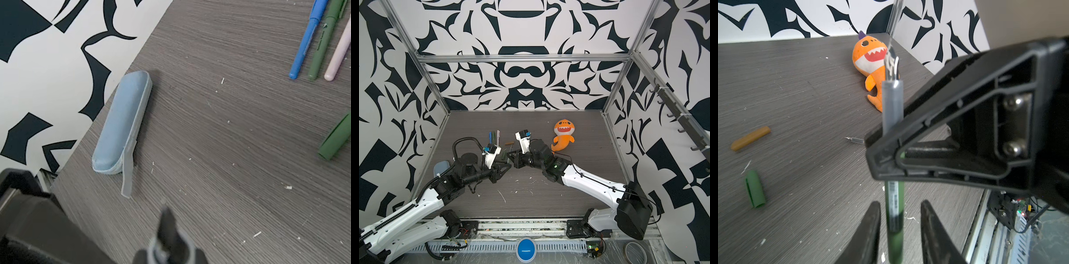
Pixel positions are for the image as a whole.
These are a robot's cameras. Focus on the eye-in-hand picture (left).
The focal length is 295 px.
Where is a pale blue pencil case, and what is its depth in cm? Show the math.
Pixel: (122, 121)
Opposite edges: (111, 175), (132, 72)
Span in pixels = sqrt((132 - 111)^2 + (175 - 72)^2) = 105 px
Actual span: about 17.2 cm
Depth = focal length * actual span / span in pixels = 295 * 17.2 / 105 = 48.3 cm
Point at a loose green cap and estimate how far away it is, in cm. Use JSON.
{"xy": [342, 133], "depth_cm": 30.1}
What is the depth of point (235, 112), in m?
0.404
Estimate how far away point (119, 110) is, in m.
0.509
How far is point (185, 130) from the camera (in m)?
0.446
